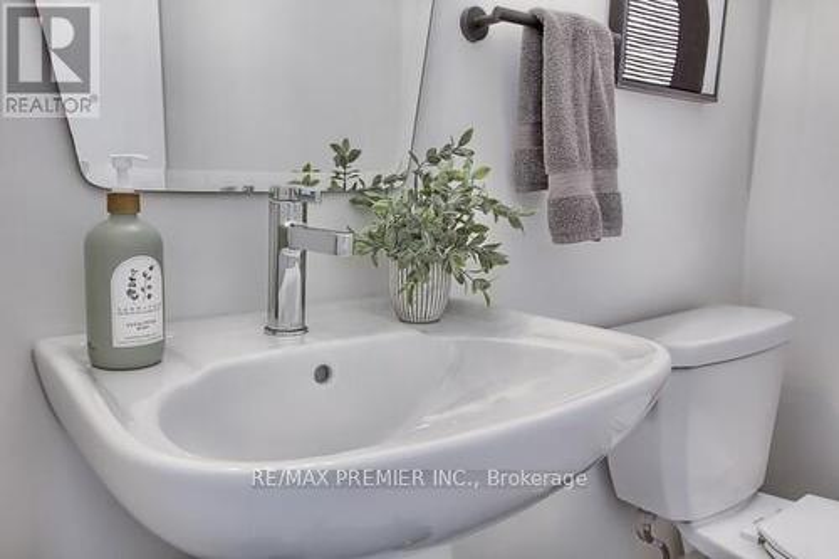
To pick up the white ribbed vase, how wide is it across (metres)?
roughly 0.07 m
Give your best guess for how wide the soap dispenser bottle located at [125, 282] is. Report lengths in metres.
roughly 0.08 m
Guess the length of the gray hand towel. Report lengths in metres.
roughly 0.33 m
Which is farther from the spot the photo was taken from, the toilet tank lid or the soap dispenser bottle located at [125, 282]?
the toilet tank lid
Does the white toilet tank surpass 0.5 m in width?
no
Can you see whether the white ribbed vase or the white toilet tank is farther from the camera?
the white toilet tank
